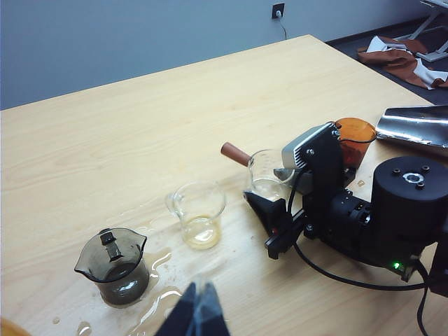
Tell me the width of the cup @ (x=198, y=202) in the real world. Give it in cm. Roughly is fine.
7 centimeters

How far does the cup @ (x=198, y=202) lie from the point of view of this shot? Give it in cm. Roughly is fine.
43 centimeters

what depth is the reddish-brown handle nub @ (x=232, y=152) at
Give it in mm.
434 millimeters

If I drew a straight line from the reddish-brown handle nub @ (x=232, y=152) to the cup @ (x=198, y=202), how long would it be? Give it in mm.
83 millimeters

